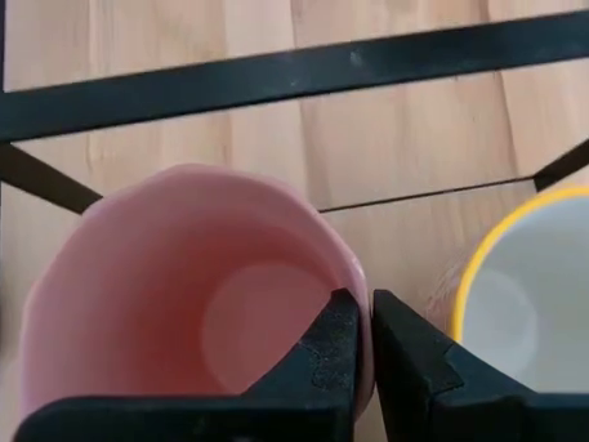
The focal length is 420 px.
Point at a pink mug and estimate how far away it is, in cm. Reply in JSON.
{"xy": [179, 295], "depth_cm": 14.4}
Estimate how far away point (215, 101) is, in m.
0.085
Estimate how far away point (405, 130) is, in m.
0.276
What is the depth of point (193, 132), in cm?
27.4
